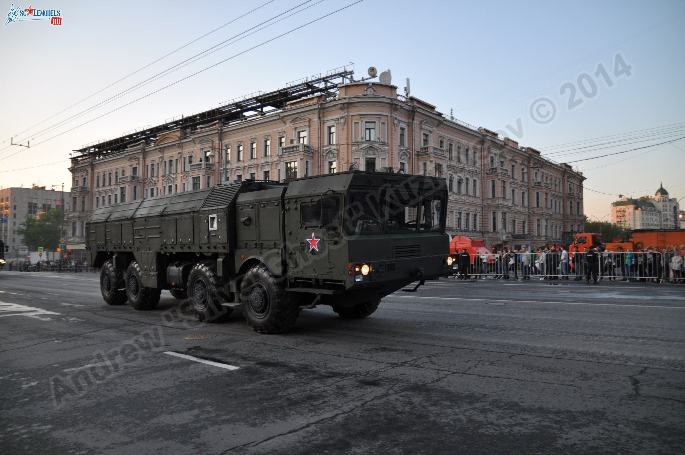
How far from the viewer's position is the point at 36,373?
21.7 ft

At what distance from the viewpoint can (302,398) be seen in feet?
16.6

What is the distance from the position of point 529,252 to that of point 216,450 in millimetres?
25737

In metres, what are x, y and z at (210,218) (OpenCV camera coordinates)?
(-2.93, -0.20, 10.39)

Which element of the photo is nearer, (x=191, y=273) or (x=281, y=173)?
(x=191, y=273)

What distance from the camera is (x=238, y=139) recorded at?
176 feet

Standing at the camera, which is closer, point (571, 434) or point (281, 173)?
point (571, 434)

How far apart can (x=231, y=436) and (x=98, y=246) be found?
13.3 m

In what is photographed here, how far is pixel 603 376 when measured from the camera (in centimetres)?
547

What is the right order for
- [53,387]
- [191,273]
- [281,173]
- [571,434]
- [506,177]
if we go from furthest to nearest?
1. [506,177]
2. [281,173]
3. [191,273]
4. [53,387]
5. [571,434]

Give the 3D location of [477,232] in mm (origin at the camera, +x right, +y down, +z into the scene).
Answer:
(15946, 574, 55500)

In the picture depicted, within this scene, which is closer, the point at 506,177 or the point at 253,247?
the point at 253,247

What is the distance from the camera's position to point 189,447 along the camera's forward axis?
3.93 m

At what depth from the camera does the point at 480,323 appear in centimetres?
936

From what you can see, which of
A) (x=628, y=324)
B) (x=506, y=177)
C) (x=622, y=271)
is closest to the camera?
(x=628, y=324)

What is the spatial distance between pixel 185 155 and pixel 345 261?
55502mm

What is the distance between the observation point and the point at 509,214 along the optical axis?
2406 inches

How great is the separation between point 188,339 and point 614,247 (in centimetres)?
3175

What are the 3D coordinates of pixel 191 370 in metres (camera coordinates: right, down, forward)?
(-2.06, 1.96, 6.40)

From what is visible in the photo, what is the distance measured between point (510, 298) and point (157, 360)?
10296 millimetres

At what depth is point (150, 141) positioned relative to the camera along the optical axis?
221ft

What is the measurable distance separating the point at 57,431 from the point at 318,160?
1695 inches

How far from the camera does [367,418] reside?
4414mm
